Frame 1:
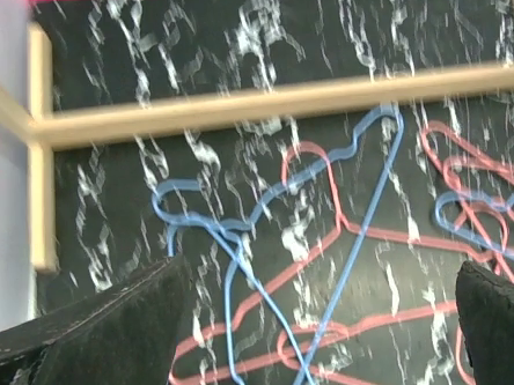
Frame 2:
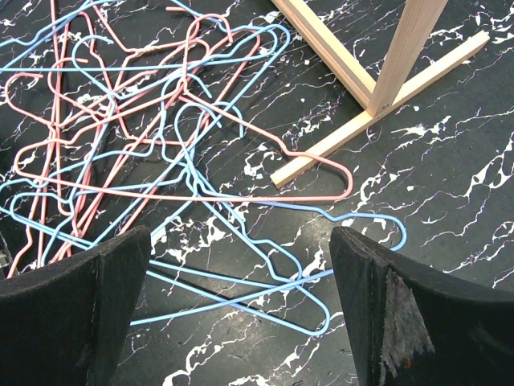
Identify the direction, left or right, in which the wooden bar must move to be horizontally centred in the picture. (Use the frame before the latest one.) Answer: right
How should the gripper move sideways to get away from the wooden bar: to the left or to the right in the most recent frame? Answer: left
